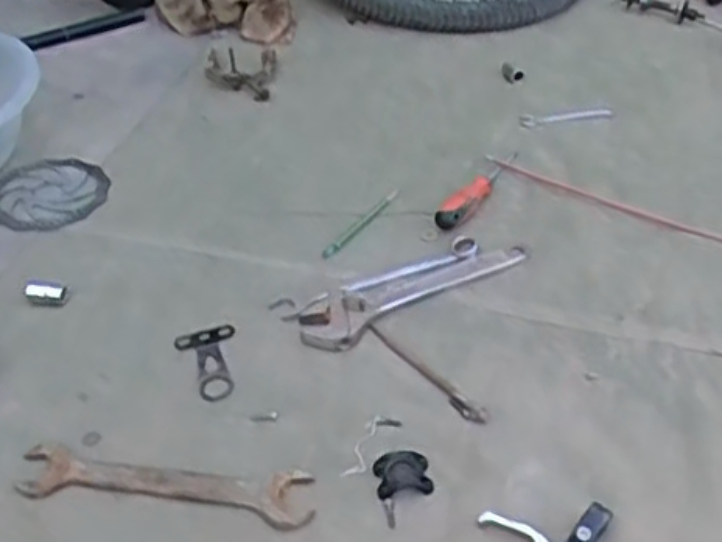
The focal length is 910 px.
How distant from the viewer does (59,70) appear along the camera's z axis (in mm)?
1374

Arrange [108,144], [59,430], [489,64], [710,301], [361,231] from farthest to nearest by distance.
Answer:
[489,64] > [108,144] > [361,231] > [710,301] > [59,430]

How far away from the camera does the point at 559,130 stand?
129.1 centimetres

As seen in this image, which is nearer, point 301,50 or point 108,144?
point 108,144

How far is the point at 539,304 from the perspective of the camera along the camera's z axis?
3.295 ft

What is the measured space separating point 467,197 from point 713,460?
418 millimetres

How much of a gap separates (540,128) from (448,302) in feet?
1.311

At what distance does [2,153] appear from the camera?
1.174 m

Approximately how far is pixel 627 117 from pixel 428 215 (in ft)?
1.195

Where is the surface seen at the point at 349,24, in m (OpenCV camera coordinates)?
(-0.019, -0.414, 1.527)

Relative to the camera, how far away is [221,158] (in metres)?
1.246

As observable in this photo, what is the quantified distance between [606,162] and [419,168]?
0.264 m

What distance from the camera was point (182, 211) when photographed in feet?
3.757

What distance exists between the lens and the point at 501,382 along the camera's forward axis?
3.011 feet

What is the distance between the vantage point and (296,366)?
0.923m

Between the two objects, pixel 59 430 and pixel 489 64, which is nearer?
pixel 59 430

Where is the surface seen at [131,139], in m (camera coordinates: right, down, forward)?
(-0.316, -0.181, 1.260)

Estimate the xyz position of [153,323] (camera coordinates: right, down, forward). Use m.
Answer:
(-0.223, 0.056, 0.980)

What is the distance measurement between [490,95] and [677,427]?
633mm

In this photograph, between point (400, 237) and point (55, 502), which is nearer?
point (55, 502)

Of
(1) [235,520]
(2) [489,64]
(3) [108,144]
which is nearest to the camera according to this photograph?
(1) [235,520]

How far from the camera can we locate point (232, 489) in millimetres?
807
